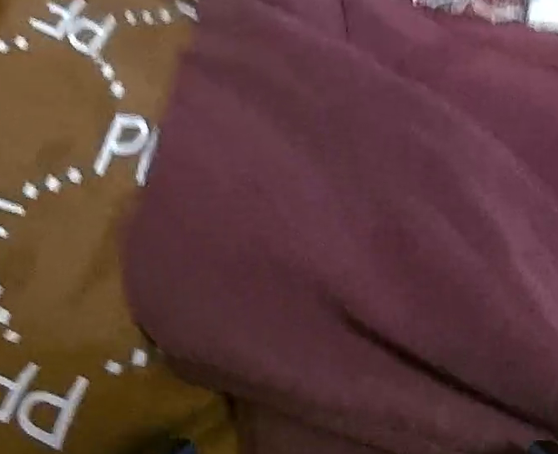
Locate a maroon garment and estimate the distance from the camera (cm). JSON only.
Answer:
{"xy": [480, 220], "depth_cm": 17.6}

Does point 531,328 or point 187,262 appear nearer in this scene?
point 531,328

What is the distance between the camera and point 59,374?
172 millimetres

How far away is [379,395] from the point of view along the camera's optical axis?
0.17m

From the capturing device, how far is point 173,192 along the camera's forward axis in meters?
0.20

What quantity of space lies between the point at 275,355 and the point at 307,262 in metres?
0.03

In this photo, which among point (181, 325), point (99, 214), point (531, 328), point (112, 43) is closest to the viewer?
point (531, 328)

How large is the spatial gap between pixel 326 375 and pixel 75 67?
0.16 m

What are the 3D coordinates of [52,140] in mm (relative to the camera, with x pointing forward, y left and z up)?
(219, 85, 33)

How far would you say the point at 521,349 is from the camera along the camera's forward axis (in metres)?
0.16

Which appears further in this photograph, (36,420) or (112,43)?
(112,43)

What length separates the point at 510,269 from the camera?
167 millimetres

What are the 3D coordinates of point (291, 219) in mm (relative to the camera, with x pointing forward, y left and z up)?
(191, -4, 2)

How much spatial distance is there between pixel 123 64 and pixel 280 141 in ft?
0.31

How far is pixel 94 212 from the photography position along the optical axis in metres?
0.21

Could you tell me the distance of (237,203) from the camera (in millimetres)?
193

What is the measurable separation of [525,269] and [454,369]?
3.6 centimetres

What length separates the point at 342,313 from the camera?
17.7 centimetres
